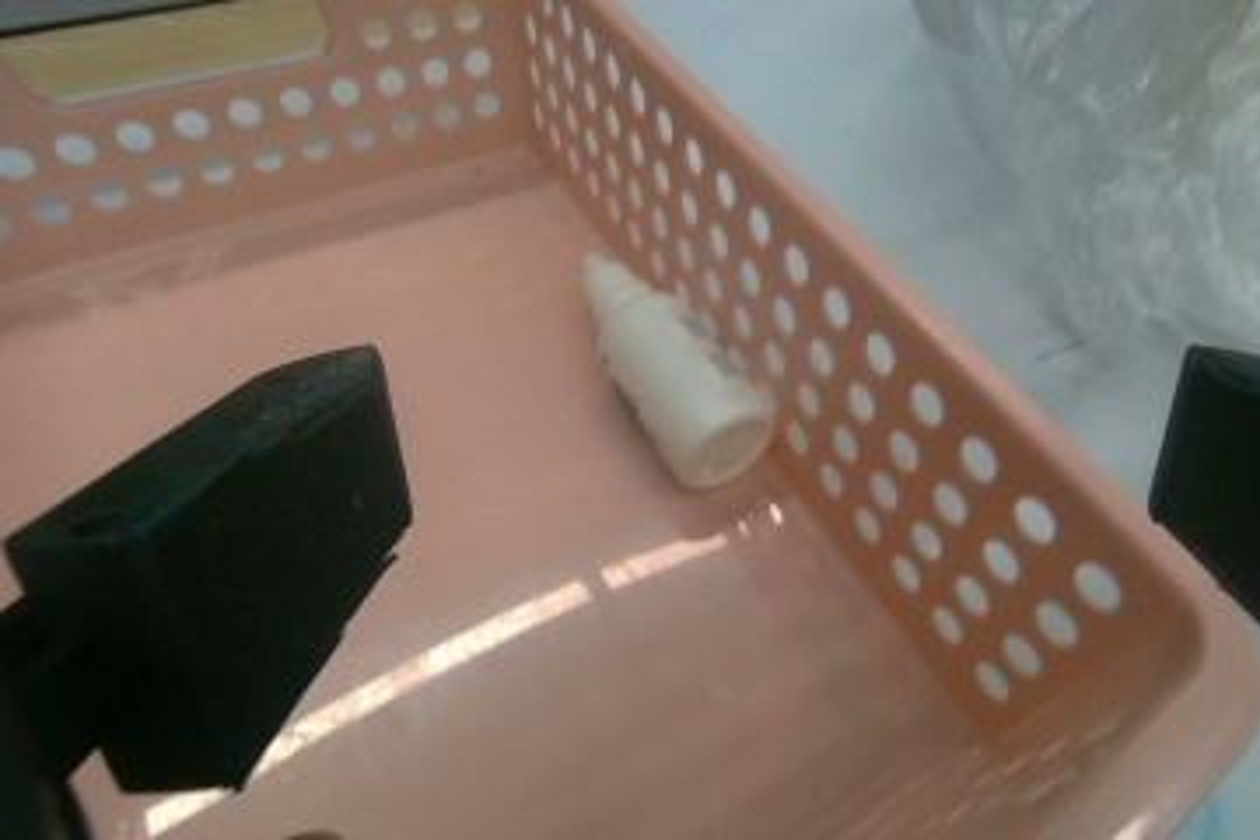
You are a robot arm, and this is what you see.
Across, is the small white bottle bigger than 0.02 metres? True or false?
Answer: true
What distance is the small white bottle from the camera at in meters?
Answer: 0.198
